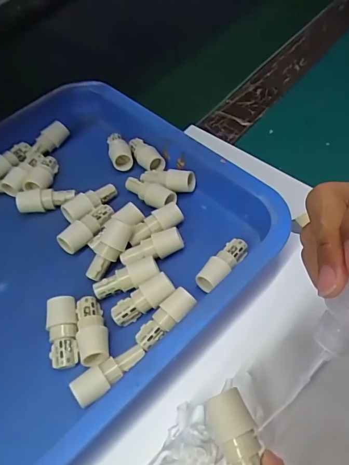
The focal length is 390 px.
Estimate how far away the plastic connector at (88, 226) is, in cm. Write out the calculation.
Opposite edges: (62, 248), (110, 206)
True size ≈ 5.9 cm
Size in pixels = sqrt((110 - 62)^2 + (248 - 206)^2) = 64 px
Depth = focal length * true size / size in pixels = 390 * 5.9 / 64 = 36.0 cm
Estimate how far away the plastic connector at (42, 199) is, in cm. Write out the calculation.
Opposite edges: (15, 199), (74, 196)
True size ≈ 5.9 cm
Size in pixels = sqrt((74 - 15)^2 + (199 - 196)^2) = 59 px
Depth = focal length * true size / size in pixels = 390 * 5.9 / 59 = 39.0 cm
